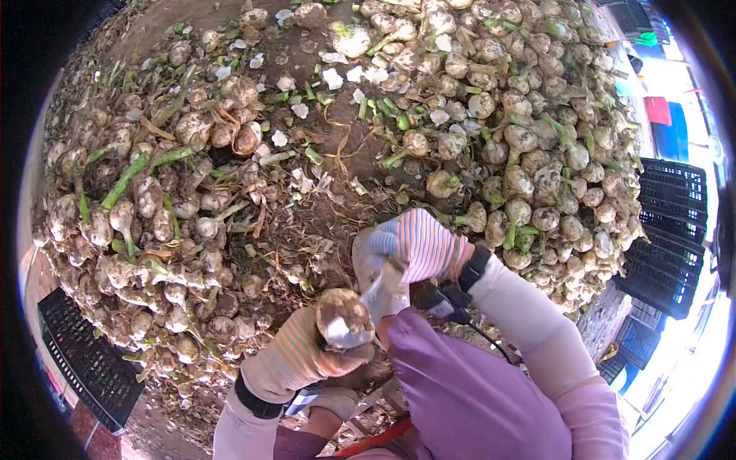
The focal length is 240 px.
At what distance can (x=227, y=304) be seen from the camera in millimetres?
334

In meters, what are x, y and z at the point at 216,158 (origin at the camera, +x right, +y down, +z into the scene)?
(-0.284, -0.144, 0.331)

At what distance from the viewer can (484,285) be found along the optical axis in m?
0.26

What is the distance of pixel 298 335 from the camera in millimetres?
194

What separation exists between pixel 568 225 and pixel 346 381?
23.20 inches

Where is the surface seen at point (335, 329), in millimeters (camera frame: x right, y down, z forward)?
(-31, 70, 173)

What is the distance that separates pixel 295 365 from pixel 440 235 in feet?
0.71

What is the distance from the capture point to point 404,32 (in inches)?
11.32

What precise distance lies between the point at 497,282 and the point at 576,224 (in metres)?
0.25

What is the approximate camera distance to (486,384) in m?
0.16

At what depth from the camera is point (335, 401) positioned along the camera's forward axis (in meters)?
0.45

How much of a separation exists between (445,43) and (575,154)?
0.29 meters

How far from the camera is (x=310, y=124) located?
361 millimetres

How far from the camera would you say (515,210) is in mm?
371

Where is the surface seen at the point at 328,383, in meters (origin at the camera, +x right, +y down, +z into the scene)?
(-0.112, 0.338, 0.474)

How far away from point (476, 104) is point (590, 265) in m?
0.40

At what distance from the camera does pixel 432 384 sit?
0.20m

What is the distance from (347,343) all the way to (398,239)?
0.12 m
